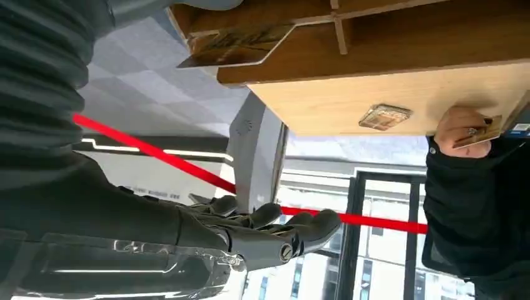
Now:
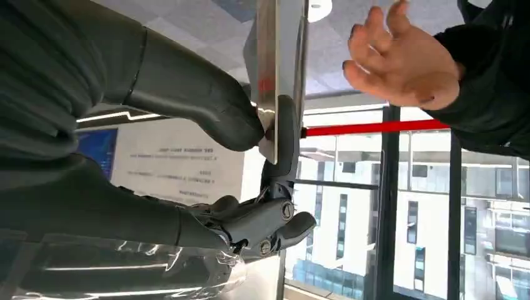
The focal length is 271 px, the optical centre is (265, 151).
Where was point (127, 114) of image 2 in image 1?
[92, 141]
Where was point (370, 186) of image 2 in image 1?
[331, 254]
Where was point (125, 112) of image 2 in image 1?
[91, 139]
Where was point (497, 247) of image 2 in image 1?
out of view
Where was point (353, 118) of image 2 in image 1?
[321, 182]
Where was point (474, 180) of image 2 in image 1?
hidden
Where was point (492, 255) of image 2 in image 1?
out of view
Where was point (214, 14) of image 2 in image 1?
[205, 78]
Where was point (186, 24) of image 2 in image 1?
[176, 80]
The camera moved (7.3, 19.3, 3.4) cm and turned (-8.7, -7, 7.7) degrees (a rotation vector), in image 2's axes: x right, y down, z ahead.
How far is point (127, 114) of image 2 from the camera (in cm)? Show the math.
Same point in image 1: (92, 141)
Lens distortion: small
Corrected for the turn = (92, 141) rotated by (8.7, 7, -7.7) degrees = (131, 121)
Disparity in y = 121 - 114 = 7 px, too small to triangulate
Estimated depth ≈ 611.6 cm
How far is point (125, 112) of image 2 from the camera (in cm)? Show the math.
Same point in image 1: (91, 139)
Lens distortion: small
Corrected for the turn = (91, 139) rotated by (8.7, 7, -7.7) degrees = (130, 120)
Disparity in y = 120 - 112 = 8 px, too small to triangulate
Estimated depth ≈ 618.5 cm
